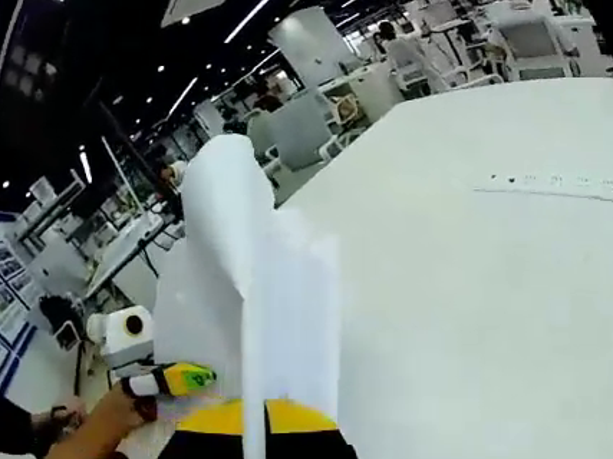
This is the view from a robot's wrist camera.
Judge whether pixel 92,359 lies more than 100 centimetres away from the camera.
Yep.
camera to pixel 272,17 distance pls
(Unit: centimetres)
484.4 centimetres, roughly.
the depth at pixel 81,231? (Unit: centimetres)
I'd say 389.6 centimetres.
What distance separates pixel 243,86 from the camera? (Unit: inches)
Pixel 243,86 sits about 190.0 inches away.
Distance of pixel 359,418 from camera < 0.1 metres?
Nope.
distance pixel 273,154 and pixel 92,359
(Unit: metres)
About 2.848 metres, straight-line.
